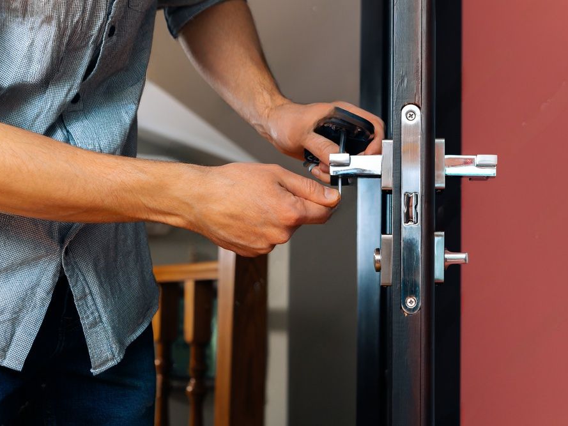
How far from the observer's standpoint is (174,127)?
1948 millimetres

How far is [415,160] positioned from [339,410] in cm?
103

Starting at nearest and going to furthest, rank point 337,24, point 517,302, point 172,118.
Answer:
point 517,302 < point 337,24 < point 172,118

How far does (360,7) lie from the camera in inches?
52.8

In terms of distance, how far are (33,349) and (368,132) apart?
44cm

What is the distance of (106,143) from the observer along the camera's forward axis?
74 cm

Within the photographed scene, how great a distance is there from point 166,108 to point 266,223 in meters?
1.49

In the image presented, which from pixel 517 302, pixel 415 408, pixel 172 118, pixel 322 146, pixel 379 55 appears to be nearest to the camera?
pixel 415 408

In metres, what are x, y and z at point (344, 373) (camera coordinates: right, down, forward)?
(0.13, 0.35, 1.37)

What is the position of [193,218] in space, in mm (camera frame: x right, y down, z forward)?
(-87, 5, 604)

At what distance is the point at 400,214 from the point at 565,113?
1.77 ft

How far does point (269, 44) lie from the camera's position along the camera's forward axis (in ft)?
5.27

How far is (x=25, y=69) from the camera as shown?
68 centimetres

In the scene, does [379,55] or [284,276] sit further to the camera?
[284,276]

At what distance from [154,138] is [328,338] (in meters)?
0.94

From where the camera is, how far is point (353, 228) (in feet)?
4.47

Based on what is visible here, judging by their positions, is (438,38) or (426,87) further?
(438,38)

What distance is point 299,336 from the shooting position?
152 cm

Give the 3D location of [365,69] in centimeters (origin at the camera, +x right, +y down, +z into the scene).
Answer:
(15, -26, 116)

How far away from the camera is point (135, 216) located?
62 cm

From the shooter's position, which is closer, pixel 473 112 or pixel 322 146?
pixel 322 146

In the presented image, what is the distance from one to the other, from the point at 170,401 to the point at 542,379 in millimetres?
1305

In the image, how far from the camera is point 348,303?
1359 mm
